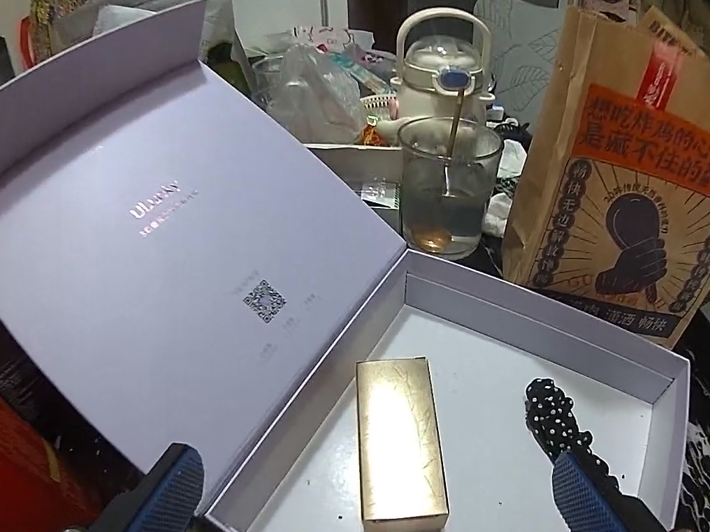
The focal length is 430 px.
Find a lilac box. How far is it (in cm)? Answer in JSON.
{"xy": [114, 197], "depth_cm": 20.5}
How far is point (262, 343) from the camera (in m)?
0.23
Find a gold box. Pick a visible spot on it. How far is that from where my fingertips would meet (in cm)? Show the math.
Where the fingertips would meet: at (373, 436), depth ≈ 13.1 cm
Gold box: at (401, 452), depth ≈ 22.1 cm
Forward = object depth − fingertip depth = 22.1 − 13.1 = 9.0 cm
Right of the fingertips ≈ 1.5 cm
Down from the fingertips ≈ 3.3 cm
Straight-line distance = √(forward² + right² + down²) = √(9.0² + 1.5² + 3.3²) = 9.7 cm
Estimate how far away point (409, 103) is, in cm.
37.7
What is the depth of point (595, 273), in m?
0.26
